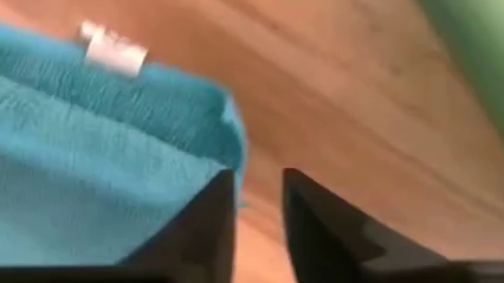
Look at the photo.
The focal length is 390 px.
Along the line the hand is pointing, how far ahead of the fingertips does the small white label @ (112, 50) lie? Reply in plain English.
Along the gripper's pointing direction, the small white label @ (112, 50) lies ahead of the fingertips by 4.9 centimeters.

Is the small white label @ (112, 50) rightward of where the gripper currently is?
nope

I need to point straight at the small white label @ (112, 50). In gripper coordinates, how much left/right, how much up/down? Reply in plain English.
The in-plane displacement from the gripper axis to the small white label @ (112, 50) amounts to 5.3 centimeters left and 3.0 centimeters up.

